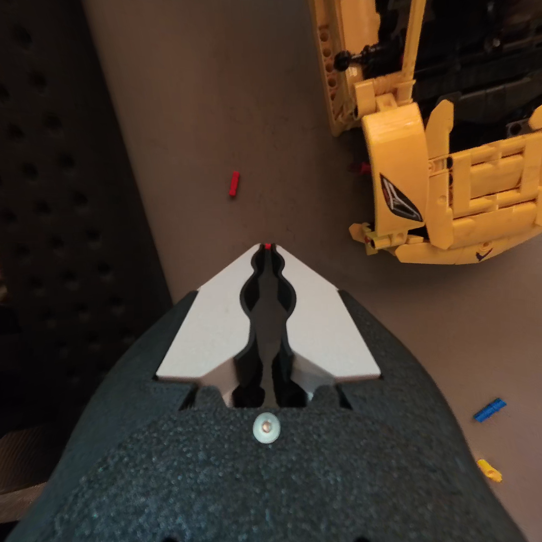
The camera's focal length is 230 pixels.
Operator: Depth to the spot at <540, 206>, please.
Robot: 113 millimeters
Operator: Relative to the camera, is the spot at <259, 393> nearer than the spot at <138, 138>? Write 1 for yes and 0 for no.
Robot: 0
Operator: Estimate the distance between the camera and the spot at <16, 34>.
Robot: 123 millimeters
